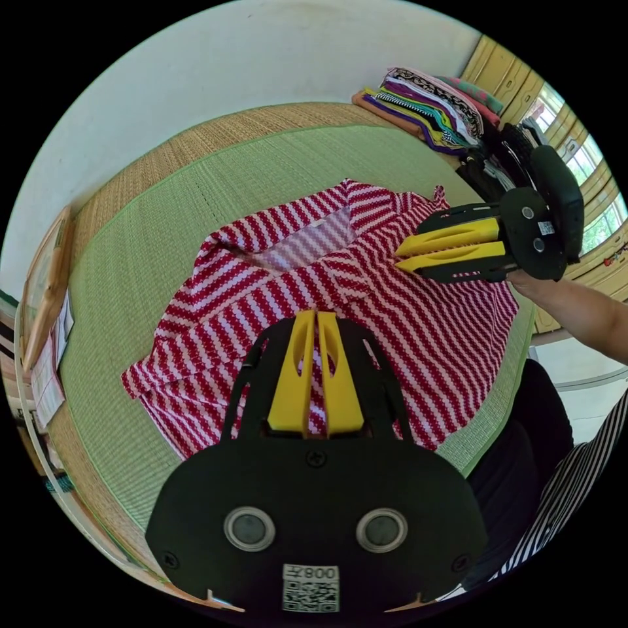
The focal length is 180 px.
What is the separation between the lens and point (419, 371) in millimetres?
202

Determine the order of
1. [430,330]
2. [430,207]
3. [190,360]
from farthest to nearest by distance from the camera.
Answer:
[430,207]
[430,330]
[190,360]

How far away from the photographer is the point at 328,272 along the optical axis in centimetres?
21.9

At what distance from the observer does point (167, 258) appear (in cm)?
21.5

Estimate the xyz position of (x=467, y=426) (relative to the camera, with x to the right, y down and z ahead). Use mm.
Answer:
(232, 167, 199)

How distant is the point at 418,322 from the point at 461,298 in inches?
4.78

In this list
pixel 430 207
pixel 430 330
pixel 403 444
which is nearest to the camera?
pixel 403 444

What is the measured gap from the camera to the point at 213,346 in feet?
0.61

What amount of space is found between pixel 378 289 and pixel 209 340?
0.21 m

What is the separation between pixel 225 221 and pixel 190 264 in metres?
0.09

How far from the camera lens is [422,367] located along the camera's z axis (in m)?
0.20

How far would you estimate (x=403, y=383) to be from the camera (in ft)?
0.65

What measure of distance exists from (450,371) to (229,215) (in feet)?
1.28

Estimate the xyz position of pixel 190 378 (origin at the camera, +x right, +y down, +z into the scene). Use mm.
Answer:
(-145, 67, 172)

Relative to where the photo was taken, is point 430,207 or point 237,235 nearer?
point 237,235

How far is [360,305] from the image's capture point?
21.9 cm

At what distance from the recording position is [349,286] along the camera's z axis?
221 mm

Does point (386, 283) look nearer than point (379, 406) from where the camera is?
No

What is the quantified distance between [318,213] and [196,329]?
231 millimetres

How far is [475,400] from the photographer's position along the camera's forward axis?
7.04 inches

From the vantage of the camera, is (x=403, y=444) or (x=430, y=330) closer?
(x=403, y=444)

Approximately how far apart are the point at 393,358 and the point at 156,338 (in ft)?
0.96

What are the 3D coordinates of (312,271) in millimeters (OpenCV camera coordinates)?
(-7, -56, 216)
